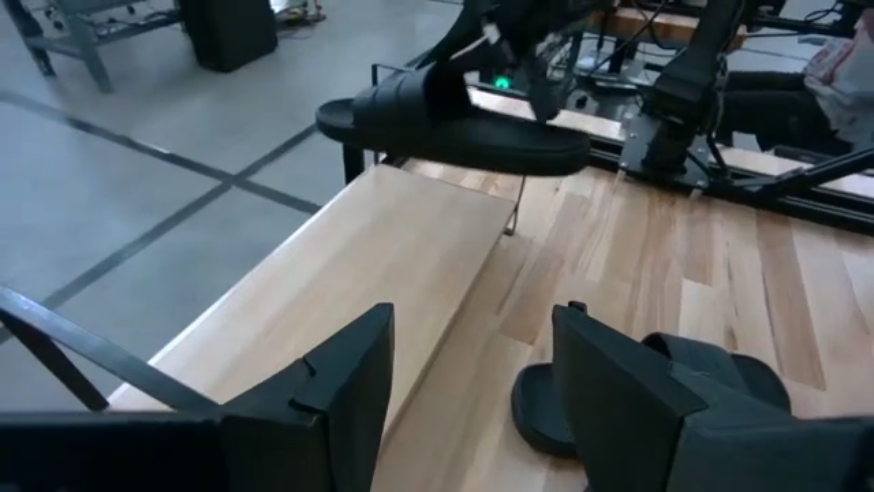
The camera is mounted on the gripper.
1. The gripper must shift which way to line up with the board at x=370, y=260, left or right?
Left.
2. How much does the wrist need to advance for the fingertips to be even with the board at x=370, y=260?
34.0 centimeters.
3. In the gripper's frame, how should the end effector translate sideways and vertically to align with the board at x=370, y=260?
Left 8.5 centimeters, then down 11.5 centimeters.
